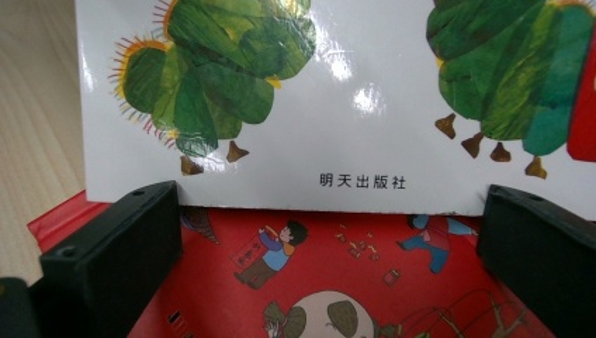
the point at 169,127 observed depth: 9 centimeters
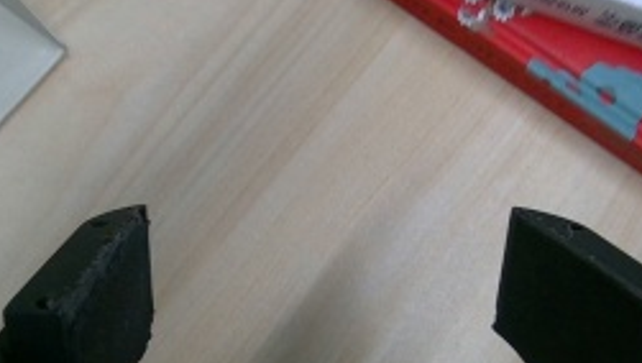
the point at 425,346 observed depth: 15 centimeters
